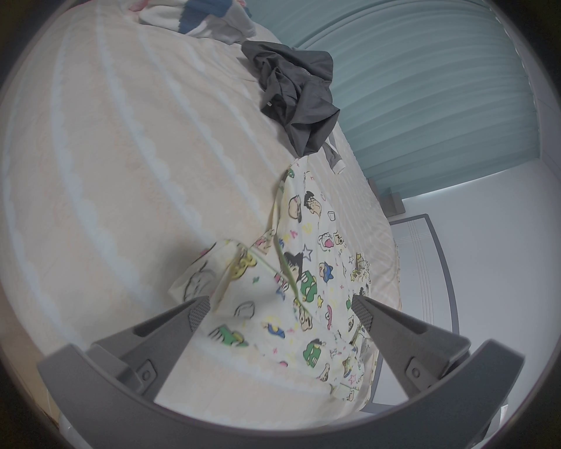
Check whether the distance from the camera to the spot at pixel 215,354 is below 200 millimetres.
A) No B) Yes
B

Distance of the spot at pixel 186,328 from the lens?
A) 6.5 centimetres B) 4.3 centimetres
A

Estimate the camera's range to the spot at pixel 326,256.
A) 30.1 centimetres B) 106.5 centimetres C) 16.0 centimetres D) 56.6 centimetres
A

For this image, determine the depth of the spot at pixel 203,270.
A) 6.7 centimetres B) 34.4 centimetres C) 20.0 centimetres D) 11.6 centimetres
D

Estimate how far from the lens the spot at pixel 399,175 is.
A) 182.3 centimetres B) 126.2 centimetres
B

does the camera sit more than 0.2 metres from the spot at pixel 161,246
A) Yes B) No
B

